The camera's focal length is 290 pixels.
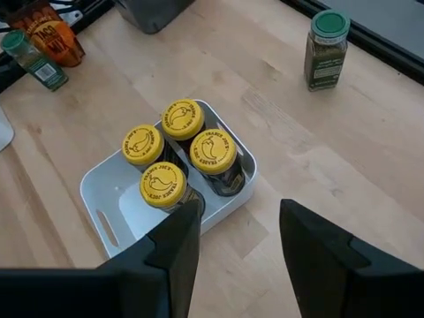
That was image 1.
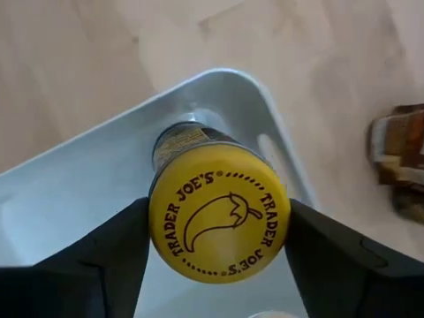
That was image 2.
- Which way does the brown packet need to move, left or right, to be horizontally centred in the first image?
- Right.
